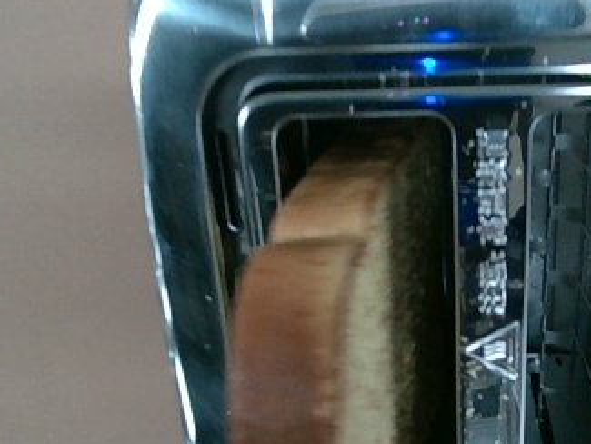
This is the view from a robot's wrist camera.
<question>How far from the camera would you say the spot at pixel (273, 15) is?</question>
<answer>13.8 centimeters</answer>
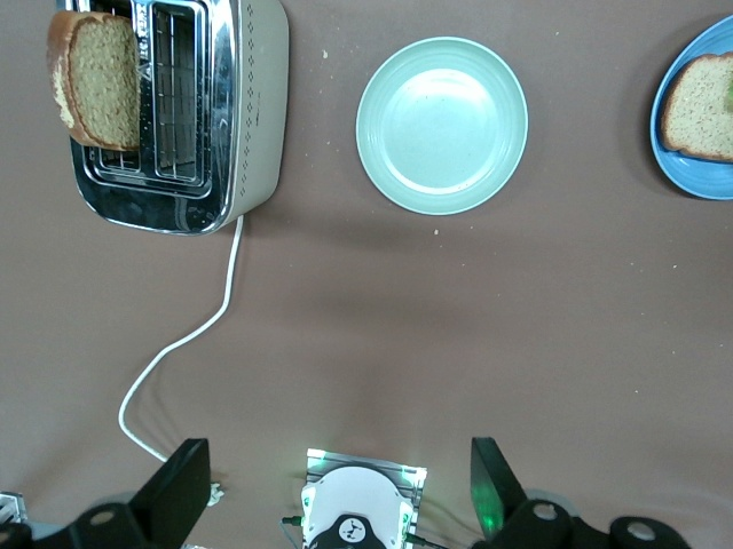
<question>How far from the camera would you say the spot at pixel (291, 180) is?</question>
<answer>57.3 centimeters</answer>
